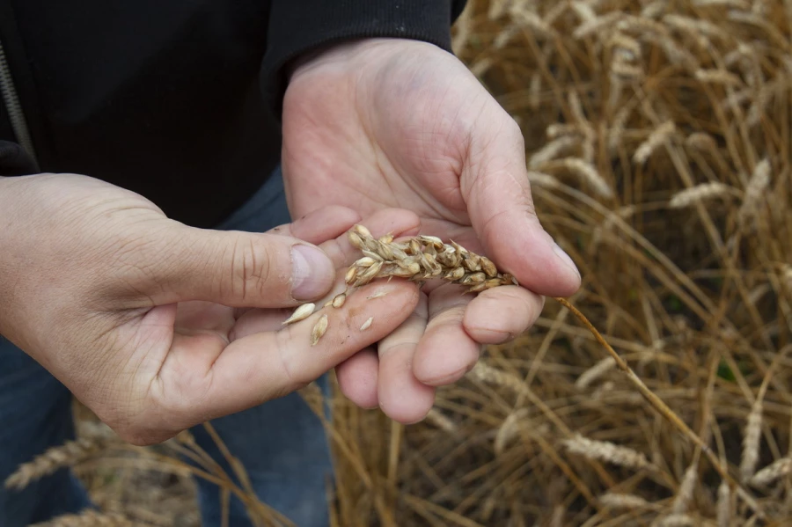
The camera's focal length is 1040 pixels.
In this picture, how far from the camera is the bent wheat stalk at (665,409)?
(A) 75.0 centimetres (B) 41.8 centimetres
B

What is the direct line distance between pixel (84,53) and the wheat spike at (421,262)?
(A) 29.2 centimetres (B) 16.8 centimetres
B

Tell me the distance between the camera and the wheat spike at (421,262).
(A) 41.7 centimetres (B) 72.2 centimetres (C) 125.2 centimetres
A

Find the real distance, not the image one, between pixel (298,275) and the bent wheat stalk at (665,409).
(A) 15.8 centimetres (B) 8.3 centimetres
A

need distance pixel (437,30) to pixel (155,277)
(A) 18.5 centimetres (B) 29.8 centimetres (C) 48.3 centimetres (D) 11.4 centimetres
A

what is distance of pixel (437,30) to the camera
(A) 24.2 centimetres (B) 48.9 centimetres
B

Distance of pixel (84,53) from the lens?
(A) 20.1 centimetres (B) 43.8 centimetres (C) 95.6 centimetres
B

